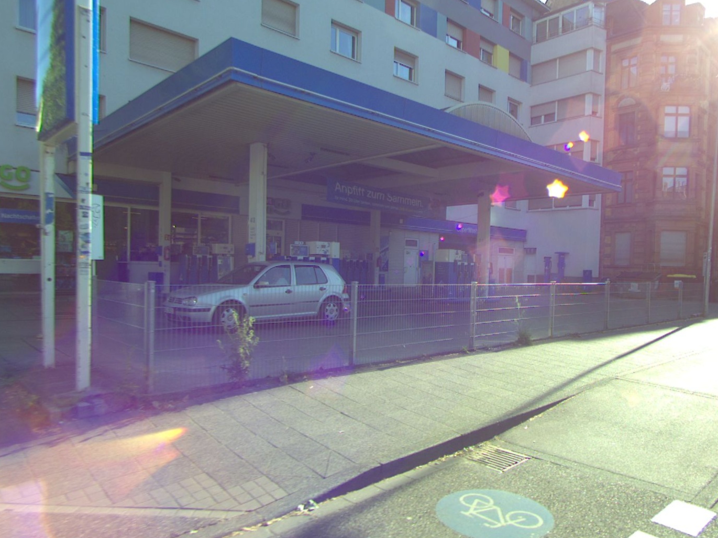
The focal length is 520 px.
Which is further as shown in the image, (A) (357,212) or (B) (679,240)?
(B) (679,240)

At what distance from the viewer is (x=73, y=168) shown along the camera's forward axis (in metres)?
16.6

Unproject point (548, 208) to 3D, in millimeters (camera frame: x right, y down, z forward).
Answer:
(12646, -3895, 34297)

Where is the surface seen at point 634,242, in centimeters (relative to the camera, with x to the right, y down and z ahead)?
(1701, -155, 3142)

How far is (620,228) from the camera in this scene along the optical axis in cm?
3223

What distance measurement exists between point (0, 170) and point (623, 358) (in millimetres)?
17256

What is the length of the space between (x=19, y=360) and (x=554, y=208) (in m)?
32.6

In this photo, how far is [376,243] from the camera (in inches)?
991

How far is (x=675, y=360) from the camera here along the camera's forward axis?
308 inches

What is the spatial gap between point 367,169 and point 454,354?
40.9 feet

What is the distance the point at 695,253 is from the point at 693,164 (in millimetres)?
4975

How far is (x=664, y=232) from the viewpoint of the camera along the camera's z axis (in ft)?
97.8

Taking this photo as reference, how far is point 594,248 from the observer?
32.4 m

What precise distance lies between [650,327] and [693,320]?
3.21 m

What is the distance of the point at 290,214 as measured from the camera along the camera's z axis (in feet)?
74.4

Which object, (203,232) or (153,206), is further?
(203,232)

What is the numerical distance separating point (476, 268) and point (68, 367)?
52.4 ft

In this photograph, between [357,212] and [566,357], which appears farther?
[357,212]

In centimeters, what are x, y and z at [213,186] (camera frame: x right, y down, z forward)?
(-558, -305, 2035)

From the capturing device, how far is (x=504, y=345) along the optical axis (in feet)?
27.6

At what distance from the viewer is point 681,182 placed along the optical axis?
2997 centimetres

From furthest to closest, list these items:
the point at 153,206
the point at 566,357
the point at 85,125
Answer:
1. the point at 153,206
2. the point at 566,357
3. the point at 85,125

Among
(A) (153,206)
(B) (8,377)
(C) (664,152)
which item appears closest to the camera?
(B) (8,377)
